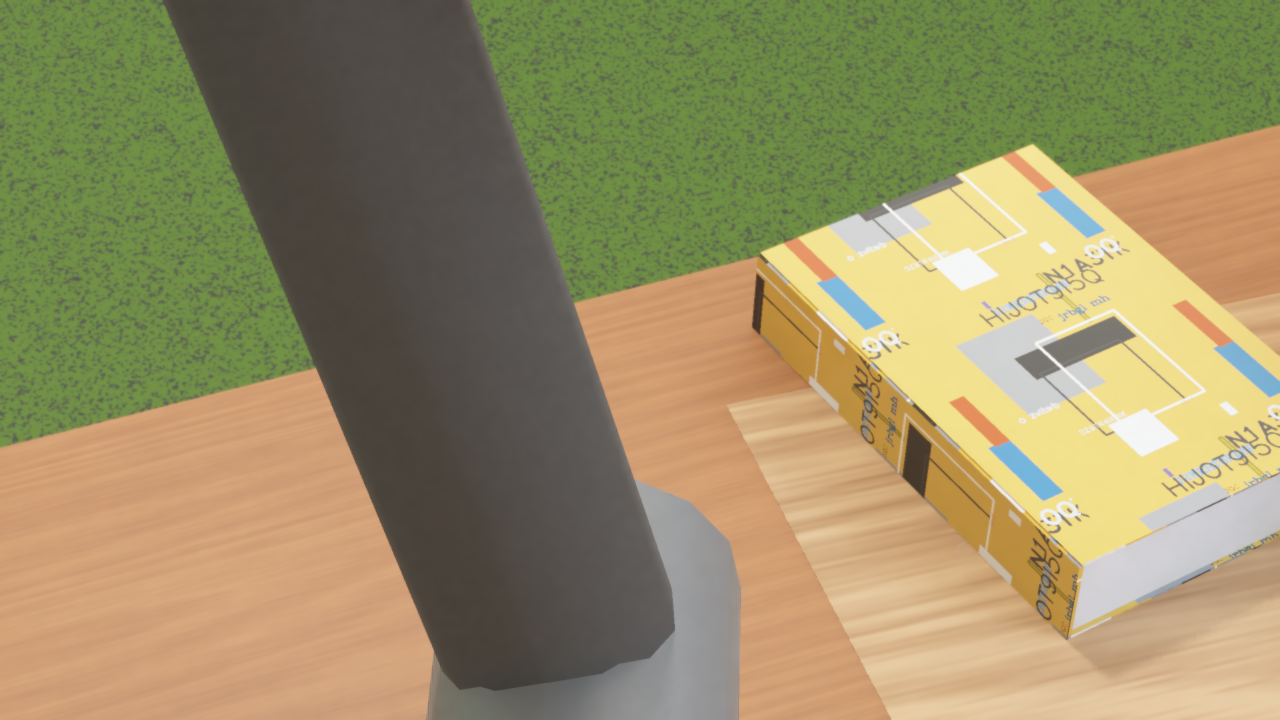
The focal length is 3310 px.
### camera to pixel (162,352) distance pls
2579 mm

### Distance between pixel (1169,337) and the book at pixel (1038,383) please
55 mm

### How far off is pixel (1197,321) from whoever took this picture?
1158 mm

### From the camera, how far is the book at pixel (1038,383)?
1130 mm

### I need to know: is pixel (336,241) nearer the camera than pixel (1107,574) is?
Yes

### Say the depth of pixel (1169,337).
1151 mm

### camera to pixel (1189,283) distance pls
1174 mm

